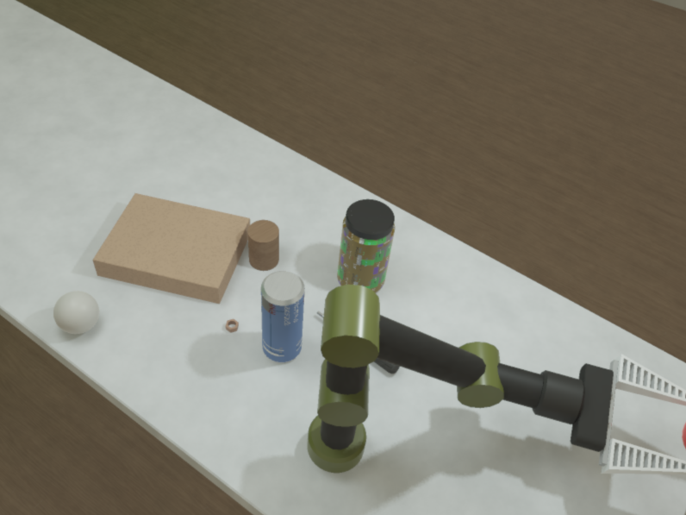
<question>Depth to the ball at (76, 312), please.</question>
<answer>About 86.6 cm</answer>
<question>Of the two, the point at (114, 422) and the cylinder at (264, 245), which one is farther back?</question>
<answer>The point at (114, 422)</answer>
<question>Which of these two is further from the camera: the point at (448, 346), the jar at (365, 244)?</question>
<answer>The jar at (365, 244)</answer>
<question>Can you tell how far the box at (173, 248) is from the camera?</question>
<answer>About 96.8 cm</answer>
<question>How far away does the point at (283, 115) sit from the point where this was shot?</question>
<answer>About 274.5 cm</answer>
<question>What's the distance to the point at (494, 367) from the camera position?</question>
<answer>About 77.5 cm</answer>
